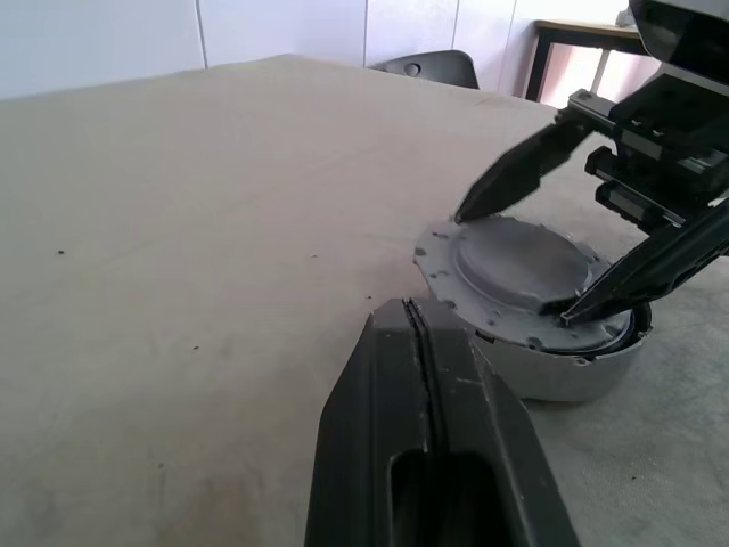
[request] I'm trying to tell which is farther from the camera, pixel (x=404, y=329) or pixel (x=498, y=348).
[reply] pixel (x=498, y=348)
[request] Need the farther of pixel (x=418, y=317) and pixel (x=25, y=378) from the camera.
[reply] pixel (x=25, y=378)
[request] Less than 500 millimeters between the lens and pixel (x=587, y=252)? Reply YES or NO.
[reply] YES
[request] At what distance from the camera does pixel (x=650, y=190) appear? (in millimeters)
[reply] 189 millimeters
[request] Depth estimate for pixel (x=161, y=325), please. (in millimeters)
[reply] 202 millimeters
